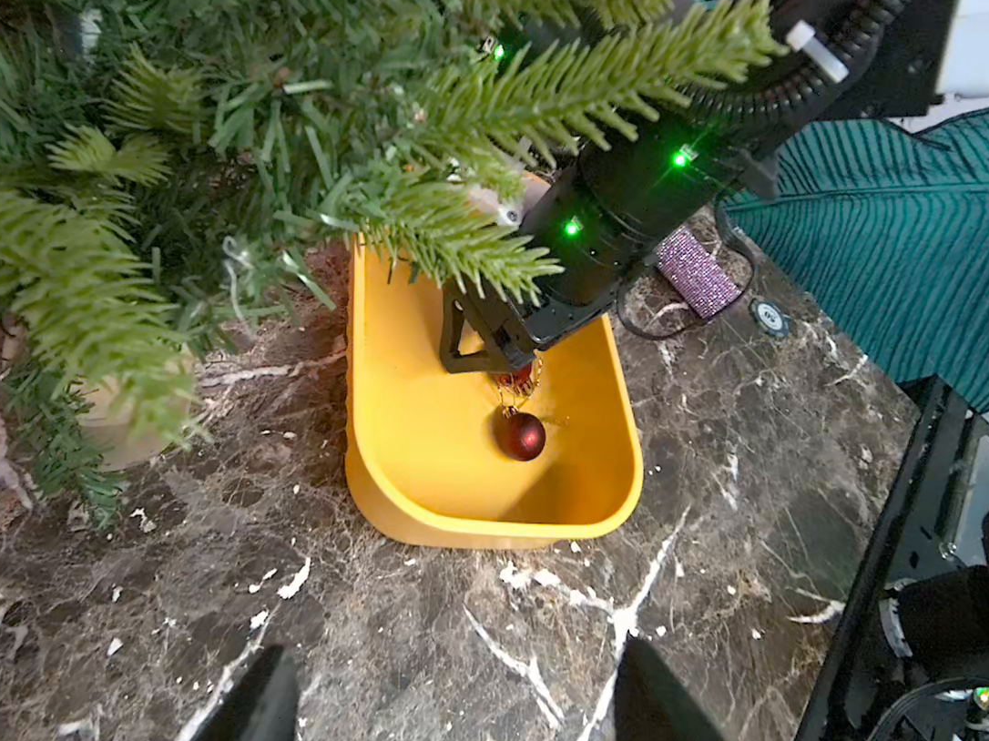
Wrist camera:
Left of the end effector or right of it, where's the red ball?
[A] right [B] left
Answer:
[A] right
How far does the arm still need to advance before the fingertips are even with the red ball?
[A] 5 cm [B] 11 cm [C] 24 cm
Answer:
[C] 24 cm
